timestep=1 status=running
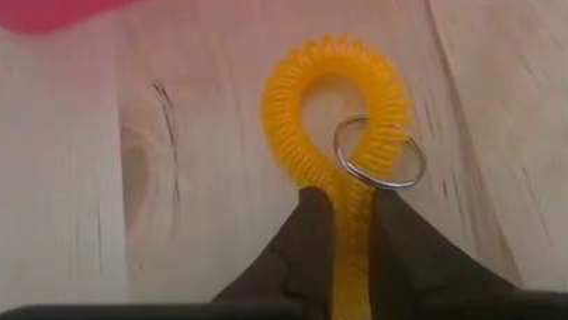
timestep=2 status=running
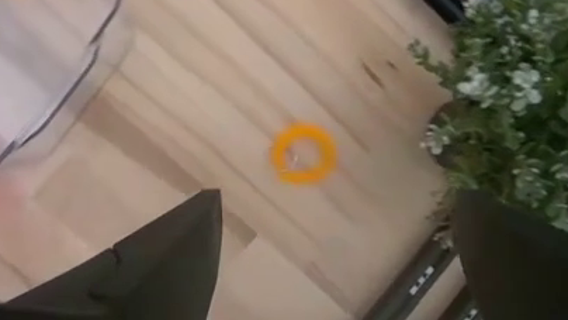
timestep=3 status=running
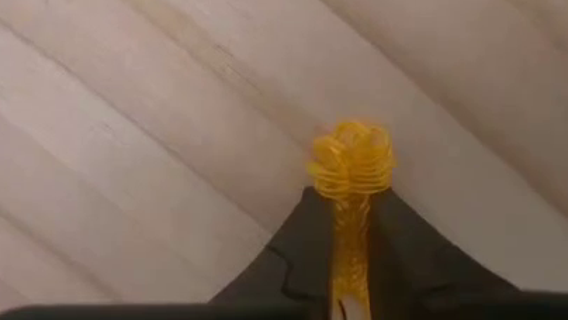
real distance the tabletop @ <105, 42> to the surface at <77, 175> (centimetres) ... 3.0
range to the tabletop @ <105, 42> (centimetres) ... 9.7
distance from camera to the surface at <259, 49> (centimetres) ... 9.7
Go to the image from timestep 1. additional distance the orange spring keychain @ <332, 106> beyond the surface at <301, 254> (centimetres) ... 5.0
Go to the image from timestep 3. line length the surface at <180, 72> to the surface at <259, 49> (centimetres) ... 1.8
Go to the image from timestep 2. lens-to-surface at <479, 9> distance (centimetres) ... 28.3
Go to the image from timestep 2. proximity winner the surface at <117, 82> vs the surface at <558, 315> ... surface at <558, 315>
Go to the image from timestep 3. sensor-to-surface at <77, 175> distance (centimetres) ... 10.2
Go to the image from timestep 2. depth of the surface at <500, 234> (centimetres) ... 8.4
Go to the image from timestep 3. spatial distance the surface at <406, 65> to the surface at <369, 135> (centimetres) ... 1.7
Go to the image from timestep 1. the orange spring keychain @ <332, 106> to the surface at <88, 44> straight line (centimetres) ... 7.5
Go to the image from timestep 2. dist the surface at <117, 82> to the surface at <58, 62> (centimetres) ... 4.7
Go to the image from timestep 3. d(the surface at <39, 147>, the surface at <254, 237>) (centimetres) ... 5.1
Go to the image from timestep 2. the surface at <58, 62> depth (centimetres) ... 35.7
